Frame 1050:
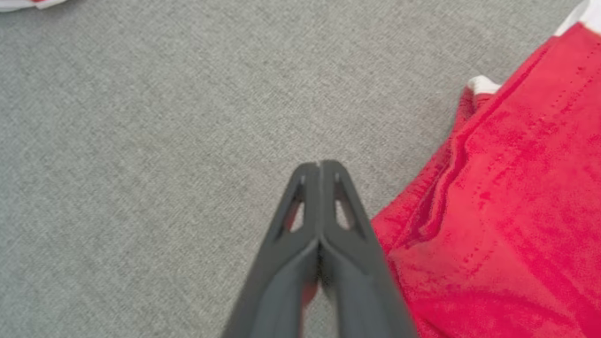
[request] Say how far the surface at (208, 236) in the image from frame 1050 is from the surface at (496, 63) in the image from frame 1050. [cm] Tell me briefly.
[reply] Looks like 15.9 cm.
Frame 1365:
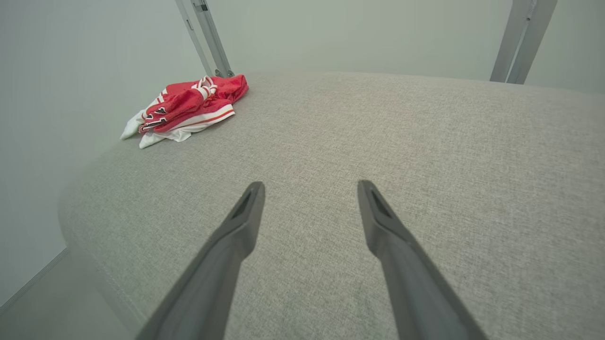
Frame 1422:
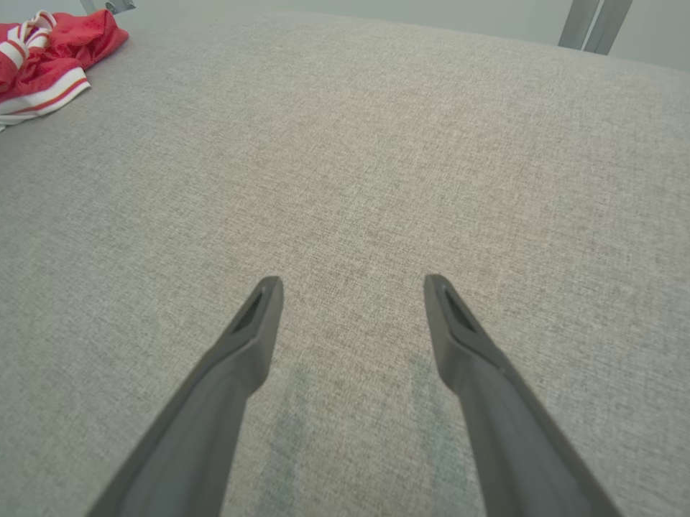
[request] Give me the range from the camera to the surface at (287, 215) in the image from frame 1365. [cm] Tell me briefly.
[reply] Its depth is about 21.3 cm.
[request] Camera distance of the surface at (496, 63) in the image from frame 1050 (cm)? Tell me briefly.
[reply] The surface at (496, 63) in the image from frame 1050 sits about 21.0 cm away.
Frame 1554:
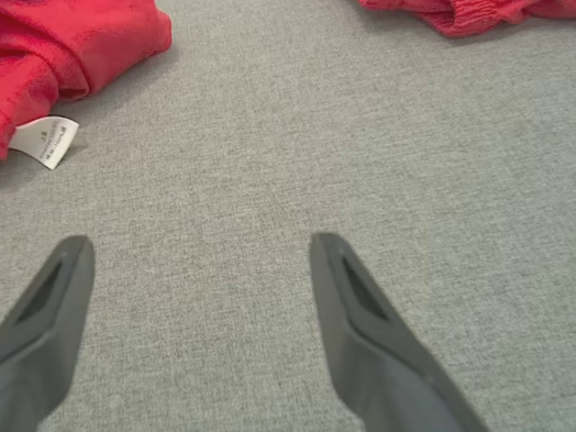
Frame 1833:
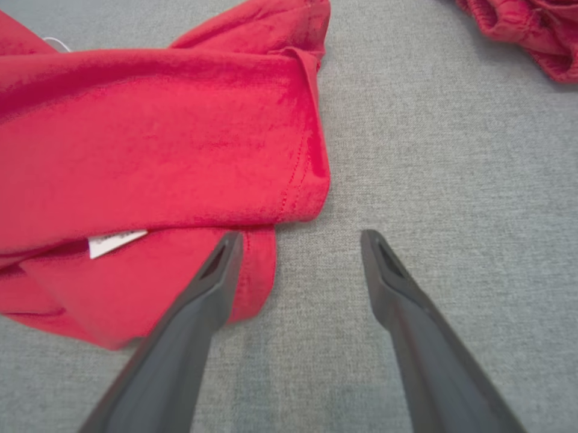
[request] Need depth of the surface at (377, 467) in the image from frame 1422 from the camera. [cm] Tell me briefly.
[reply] It's roughly 12.5 cm from the lens.
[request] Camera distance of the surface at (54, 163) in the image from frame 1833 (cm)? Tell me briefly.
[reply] 13.2 cm, roughly.
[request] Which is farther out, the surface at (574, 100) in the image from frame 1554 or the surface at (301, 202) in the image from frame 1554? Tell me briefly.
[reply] The surface at (574, 100) in the image from frame 1554 is farther.
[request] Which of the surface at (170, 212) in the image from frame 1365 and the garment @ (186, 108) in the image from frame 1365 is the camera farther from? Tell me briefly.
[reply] I think the garment @ (186, 108) in the image from frame 1365.
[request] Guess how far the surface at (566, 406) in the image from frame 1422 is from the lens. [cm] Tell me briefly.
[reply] Depth: 12.8 cm.
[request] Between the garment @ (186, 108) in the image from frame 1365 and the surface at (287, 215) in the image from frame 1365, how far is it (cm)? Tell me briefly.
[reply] Around 22.0 cm, point to point.
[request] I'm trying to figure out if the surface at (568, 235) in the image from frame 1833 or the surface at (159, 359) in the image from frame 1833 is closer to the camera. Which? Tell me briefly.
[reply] The surface at (159, 359) in the image from frame 1833 is nearer the lens.
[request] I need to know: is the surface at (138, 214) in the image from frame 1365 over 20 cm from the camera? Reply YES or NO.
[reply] YES
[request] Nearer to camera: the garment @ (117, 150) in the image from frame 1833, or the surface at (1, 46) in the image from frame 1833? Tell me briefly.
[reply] The garment @ (117, 150) in the image from frame 1833 is closest.
